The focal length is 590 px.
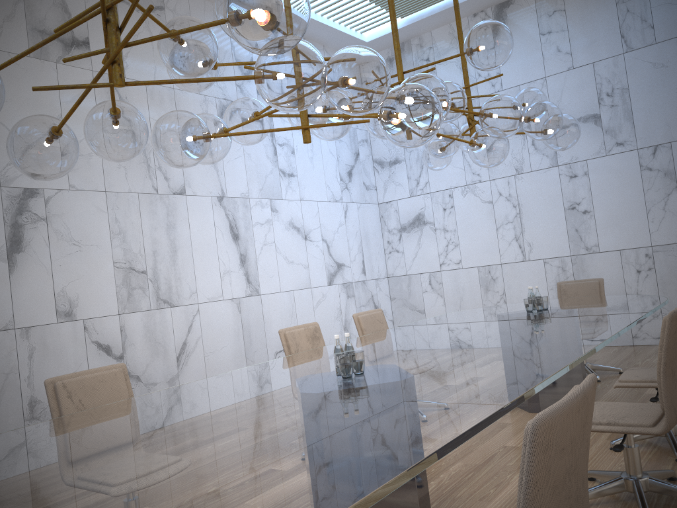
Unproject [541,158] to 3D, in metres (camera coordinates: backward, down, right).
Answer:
(-8.23, -1.34, 2.84)

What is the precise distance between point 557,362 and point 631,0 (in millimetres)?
6621

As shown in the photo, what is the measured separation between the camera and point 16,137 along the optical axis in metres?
2.41

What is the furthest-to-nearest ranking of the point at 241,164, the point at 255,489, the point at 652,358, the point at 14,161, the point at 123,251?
the point at 241,164, the point at 652,358, the point at 123,251, the point at 14,161, the point at 255,489

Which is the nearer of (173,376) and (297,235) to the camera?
(173,376)

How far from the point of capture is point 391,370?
3.04 metres

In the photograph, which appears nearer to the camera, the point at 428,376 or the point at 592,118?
the point at 428,376

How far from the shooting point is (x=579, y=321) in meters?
4.10

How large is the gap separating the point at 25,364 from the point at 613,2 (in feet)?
26.1

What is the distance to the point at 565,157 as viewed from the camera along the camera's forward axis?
26.3 feet

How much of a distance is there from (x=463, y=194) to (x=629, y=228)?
2.39 metres

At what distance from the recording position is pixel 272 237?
25.5 feet

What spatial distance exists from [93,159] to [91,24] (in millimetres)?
1423

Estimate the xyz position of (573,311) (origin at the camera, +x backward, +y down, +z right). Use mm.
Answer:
(-4806, 469, 1927)

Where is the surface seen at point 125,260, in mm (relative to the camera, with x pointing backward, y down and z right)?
(-6012, 71, -2186)

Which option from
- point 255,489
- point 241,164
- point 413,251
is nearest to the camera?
point 255,489

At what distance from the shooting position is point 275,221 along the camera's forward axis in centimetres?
786

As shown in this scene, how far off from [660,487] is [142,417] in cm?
258

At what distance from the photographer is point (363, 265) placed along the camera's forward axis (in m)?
9.35

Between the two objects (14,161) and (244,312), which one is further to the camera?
(244,312)

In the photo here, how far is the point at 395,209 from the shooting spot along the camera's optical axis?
382 inches

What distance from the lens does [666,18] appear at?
723 cm

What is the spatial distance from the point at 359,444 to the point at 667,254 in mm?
6903
